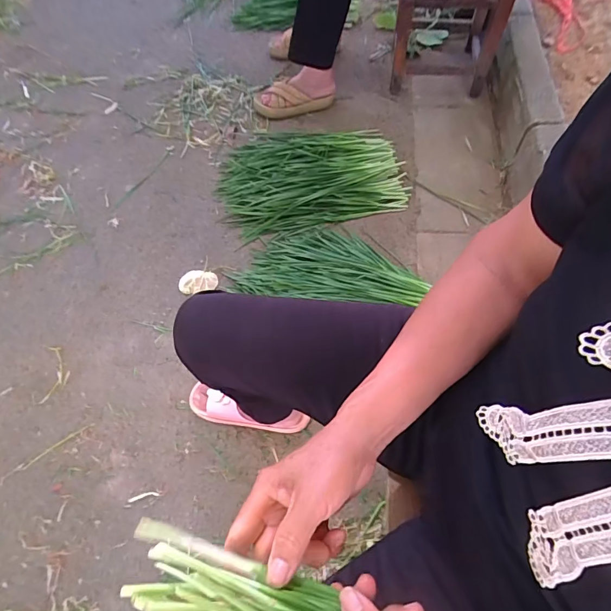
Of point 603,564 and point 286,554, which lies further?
point 286,554

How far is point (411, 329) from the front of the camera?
34.9 centimetres

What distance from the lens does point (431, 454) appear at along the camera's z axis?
1.242 ft

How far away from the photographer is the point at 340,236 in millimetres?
1025

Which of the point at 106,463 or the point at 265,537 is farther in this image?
the point at 106,463

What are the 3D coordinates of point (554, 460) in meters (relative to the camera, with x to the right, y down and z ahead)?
(0.135, 0.084, 0.222)

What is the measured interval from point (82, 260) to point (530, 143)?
1.186m

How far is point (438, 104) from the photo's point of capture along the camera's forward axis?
133.1cm

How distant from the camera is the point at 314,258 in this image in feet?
3.032

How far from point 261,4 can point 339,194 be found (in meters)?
1.436

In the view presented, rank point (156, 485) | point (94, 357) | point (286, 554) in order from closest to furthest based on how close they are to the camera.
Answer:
point (286, 554), point (156, 485), point (94, 357)

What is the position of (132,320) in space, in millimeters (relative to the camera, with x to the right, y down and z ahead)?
(-394, 34, 937)

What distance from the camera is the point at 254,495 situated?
0.990 ft

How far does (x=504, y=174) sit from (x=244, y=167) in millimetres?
721

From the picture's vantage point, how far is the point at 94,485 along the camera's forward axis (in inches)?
30.38

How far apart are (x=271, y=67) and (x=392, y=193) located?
822mm

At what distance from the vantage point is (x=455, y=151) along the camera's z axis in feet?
4.104

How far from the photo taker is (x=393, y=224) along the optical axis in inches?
41.46

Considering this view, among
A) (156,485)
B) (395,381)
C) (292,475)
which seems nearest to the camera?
(292,475)

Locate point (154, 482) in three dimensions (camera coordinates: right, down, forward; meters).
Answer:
(-0.282, 0.331, 0.770)

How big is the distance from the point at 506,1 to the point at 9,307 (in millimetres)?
1584

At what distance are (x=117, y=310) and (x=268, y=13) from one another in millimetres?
1641

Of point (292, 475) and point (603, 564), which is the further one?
point (292, 475)
